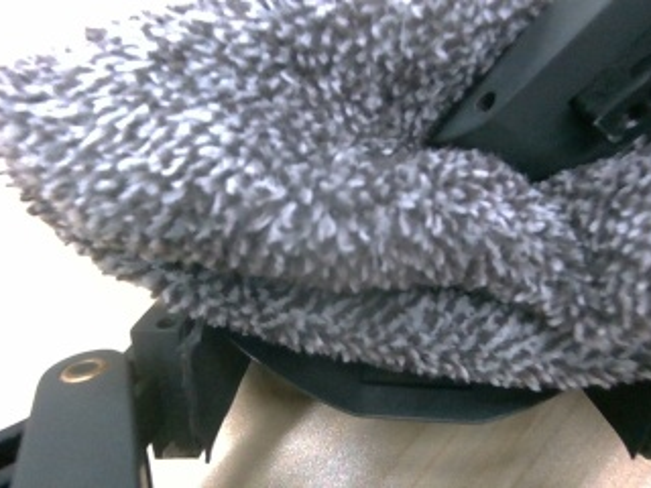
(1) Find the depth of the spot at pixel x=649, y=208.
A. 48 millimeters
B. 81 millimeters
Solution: A
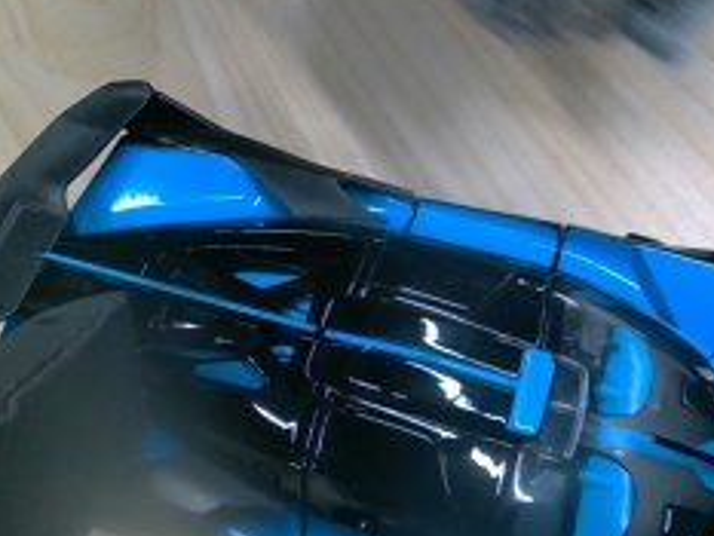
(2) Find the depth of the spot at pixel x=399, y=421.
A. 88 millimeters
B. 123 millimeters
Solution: A
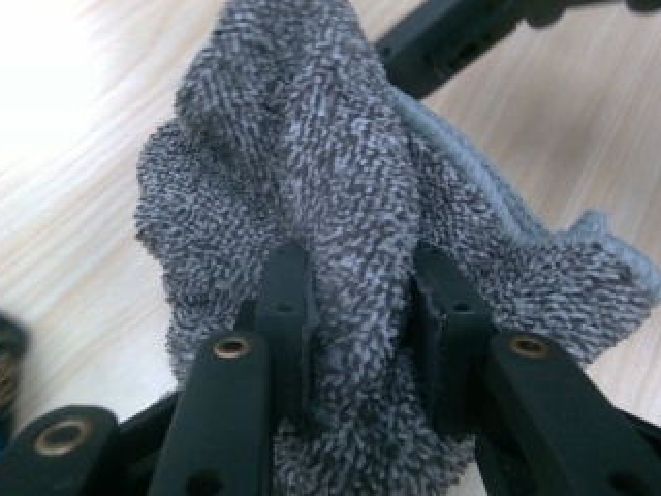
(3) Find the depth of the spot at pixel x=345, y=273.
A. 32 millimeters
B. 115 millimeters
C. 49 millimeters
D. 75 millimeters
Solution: D
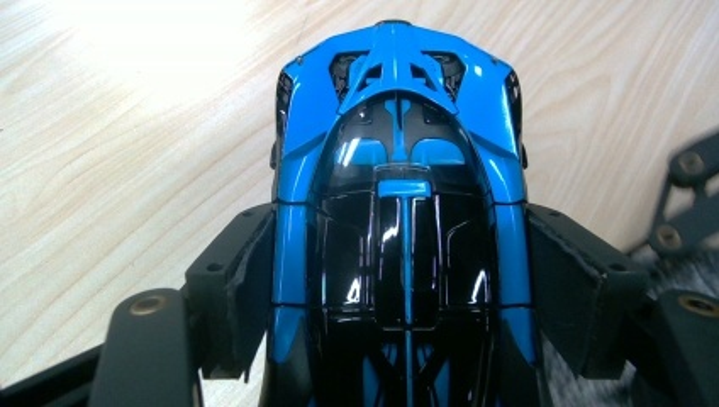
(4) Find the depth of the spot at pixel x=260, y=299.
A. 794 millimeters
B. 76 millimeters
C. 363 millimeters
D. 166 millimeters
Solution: B
